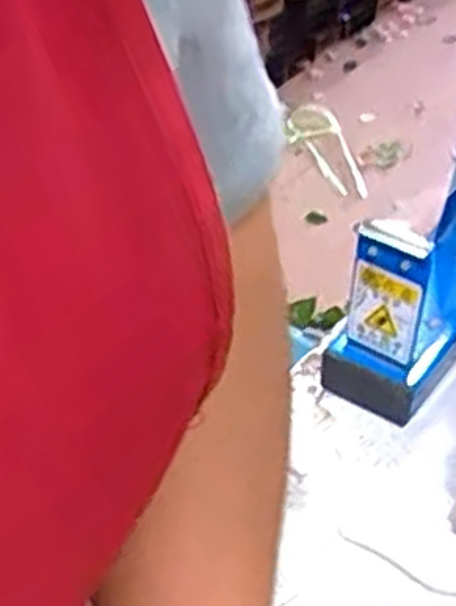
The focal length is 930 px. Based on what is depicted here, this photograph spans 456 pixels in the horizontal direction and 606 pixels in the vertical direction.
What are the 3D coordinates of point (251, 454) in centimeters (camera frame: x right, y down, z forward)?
(0.8, 5.0, 30.0)

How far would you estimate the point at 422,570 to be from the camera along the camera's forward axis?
456mm

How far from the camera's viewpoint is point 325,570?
1.493 feet

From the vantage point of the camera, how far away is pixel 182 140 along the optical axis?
18.4 centimetres

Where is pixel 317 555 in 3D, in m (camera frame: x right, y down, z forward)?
(0.046, 0.129, 0.463)

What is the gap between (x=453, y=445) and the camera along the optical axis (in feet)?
1.792

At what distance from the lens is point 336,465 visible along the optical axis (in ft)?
1.701

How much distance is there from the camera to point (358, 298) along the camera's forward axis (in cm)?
51.9

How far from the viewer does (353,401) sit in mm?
554

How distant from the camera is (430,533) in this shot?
471mm

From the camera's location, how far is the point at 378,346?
52.6 cm
